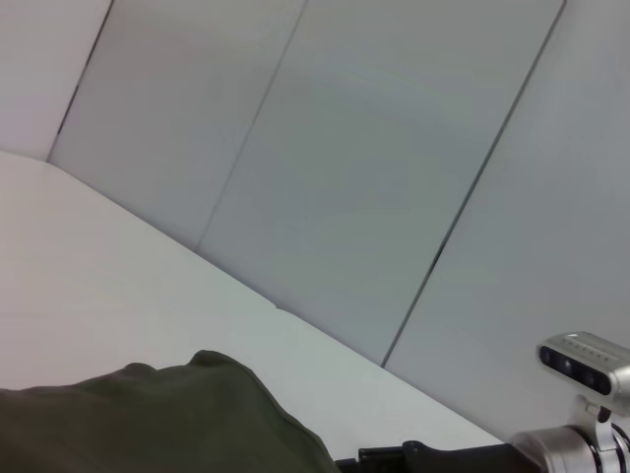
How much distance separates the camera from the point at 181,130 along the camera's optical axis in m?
1.054

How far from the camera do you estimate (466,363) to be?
83.3 centimetres

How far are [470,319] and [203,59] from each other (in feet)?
2.041

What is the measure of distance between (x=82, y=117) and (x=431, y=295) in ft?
2.395

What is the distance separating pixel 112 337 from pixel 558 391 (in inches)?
22.18

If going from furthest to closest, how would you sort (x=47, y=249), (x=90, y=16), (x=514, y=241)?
1. (x=90, y=16)
2. (x=514, y=241)
3. (x=47, y=249)

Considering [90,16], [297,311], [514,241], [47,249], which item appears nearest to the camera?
[47,249]

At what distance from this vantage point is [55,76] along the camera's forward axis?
3.580ft

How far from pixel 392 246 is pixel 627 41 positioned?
0.402m

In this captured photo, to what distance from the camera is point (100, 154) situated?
1118mm

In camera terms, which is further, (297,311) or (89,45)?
(89,45)

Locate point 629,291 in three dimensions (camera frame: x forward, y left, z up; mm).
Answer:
(756, -401, -63)

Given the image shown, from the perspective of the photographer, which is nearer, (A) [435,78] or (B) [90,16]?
(A) [435,78]

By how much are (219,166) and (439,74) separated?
389mm

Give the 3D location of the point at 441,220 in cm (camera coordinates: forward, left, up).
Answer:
(85.9, -19.0, 2.9)

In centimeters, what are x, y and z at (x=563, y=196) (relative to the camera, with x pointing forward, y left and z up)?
(79.3, -33.4, 5.8)

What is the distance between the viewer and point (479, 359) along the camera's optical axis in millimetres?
826

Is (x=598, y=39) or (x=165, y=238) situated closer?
(x=598, y=39)

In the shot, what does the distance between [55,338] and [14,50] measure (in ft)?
2.308

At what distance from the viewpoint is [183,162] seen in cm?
104.9

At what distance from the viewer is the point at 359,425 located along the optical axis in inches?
24.53

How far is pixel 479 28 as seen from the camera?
84.9cm

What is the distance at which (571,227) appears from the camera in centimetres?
78.7
